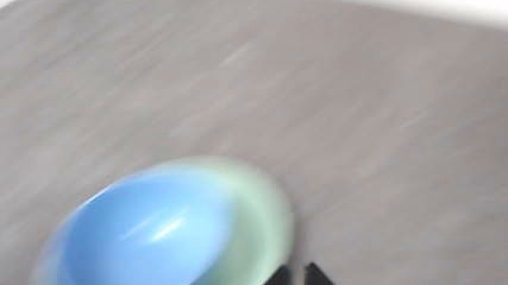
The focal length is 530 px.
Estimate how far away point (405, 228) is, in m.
0.49
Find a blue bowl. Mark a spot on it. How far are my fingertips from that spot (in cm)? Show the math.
Where the fingertips would meet: pixel (299, 282), depth ~ 12.3 cm
Blue bowl: pixel (138, 249), depth ~ 47.6 cm
Ahead = object depth - fingertip depth = 47.6 - 12.3 = 35.3 cm
Right of the fingertips ~ -13.9 cm
Down from the fingertips ~ 5.6 cm
Straight-line distance = sqrt(ahead**2 + right**2 + down**2) = sqrt(35.3**2 + (-13.9)**2 + 5.6**2) = 38.3 cm
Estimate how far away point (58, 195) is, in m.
0.55
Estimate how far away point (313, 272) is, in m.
0.12
